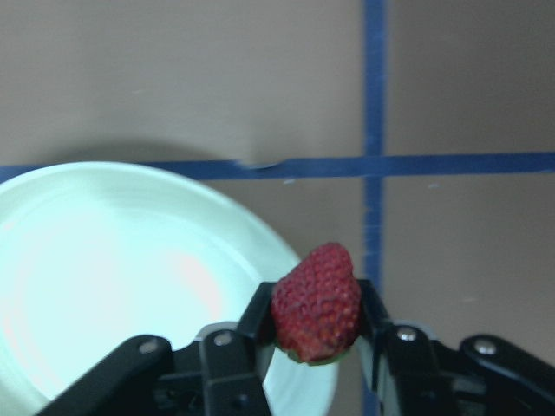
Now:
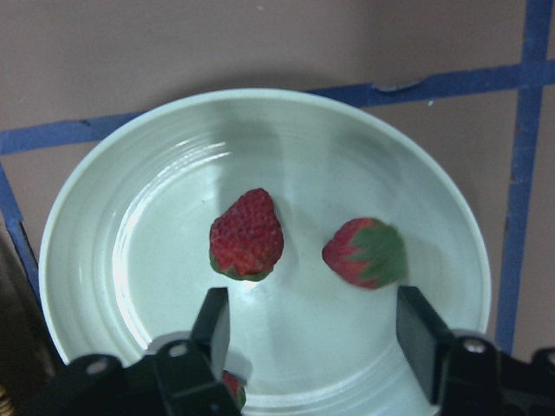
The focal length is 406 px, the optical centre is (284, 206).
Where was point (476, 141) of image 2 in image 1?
[328, 217]
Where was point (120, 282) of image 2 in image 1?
out of view
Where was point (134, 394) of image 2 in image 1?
on the gripper
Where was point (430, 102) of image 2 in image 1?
[287, 181]
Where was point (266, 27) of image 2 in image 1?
[145, 107]
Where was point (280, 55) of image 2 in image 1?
[157, 131]
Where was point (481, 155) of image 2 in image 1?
[333, 229]
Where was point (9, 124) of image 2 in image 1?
out of view
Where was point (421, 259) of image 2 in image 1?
hidden
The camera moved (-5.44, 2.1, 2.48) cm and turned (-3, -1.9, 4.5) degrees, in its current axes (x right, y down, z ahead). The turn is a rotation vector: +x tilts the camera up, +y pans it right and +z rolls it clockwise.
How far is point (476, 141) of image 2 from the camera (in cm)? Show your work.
In image 1: (328, 217)
Lens distortion: small
Corrected for the turn = (328, 217) rotated by (3, 1.9, -4.5) degrees = (342, 192)
Parallax in x = 342 - 476 = -134 px
Pixels from centre = 342 - 284 = 58 px
Depth = (focal length * move right - pixels from centre * move ahead) / parallax = (406 * (-5.44) - 58 * 2.48) / (-134) = (-2208.64 - 143.84) / (-134) = -2352.48 / (-134) = 17.6 cm
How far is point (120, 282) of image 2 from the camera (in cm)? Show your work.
In image 1: out of view, so can't triangulate
Depth by eye: about 19.8 cm
